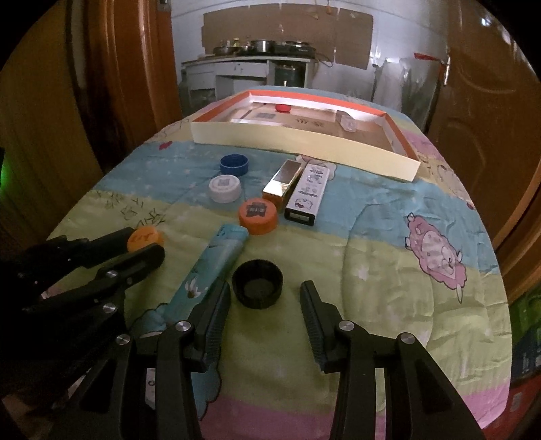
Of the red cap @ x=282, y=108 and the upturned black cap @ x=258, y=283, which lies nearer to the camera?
The upturned black cap
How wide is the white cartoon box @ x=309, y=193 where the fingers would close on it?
1.0 inches
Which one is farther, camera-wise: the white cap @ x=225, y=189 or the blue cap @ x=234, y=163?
The blue cap
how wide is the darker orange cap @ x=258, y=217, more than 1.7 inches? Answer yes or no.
No
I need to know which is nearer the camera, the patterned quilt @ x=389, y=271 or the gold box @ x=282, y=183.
The patterned quilt
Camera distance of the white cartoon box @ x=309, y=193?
6.8 inches
